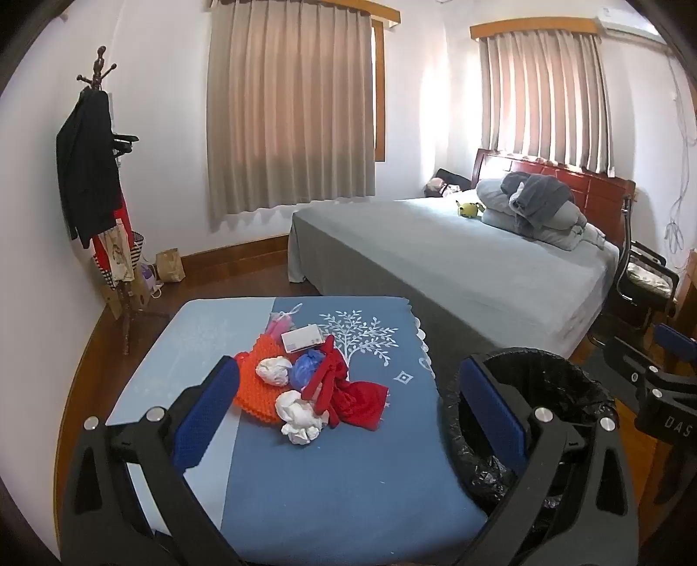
1. Hey, which is nearer the camera, pixel x=531, y=227 or pixel x=216, y=401?
pixel x=216, y=401
2. what is distance of pixel x=272, y=270 to the camera
Answer in meters. Round it. Leave out the unit.
2.1
3. So how far away from us is pixel x=193, y=160 in this picture (meters)? Round it. Leave out the unit.
1.7
4. Could you estimate how far pixel x=373, y=130 is from the camera (meters)? Round it. Leave out the unit.
2.3
5. 1.5 meters — is pixel x=433, y=153 closer than that to the camera? Answer yes or no.
No.
6. I want to know how far pixel x=218, y=350 is from the camera. Answer in meters. Round it. Leave out the unit.
0.5
